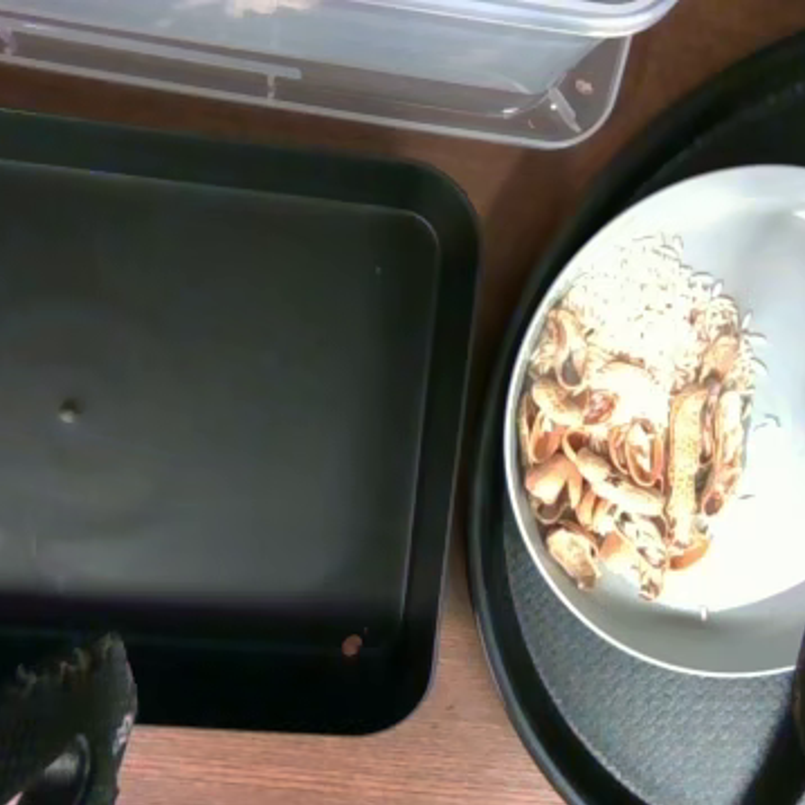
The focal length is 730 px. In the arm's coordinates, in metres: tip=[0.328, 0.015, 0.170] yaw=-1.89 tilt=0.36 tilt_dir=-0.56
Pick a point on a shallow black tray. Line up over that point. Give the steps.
Shallow black tray: at (111, 329)
Going straight down, the gripper lands at: (424, 447)
Gap right in the image ≈ -0.109 m
Gap up in the image ≈ 0.043 m
Image right, in the arm's axes = (cos(yaw), sin(yaw)) = (cos(-1.89), sin(-1.89)) = (-0.314, -0.949)
Image up, in the arm's axes = (-sin(yaw), cos(yaw)) = (0.949, -0.314)
Move = gap right × image right + gap up × image up = -0.109 × (-0.314, -0.949) + 0.043 × (0.949, -0.314) = (0.075, 0.090) m
New position = tip + move = (0.328, 0.015) + (0.075, 0.090) = (0.403, 0.105) m
Distance to move = √(0.075² + 0.090²) = 0.117 m
Lined up already (within 0.02 m)? 0.117 ≥ 0.02, so no
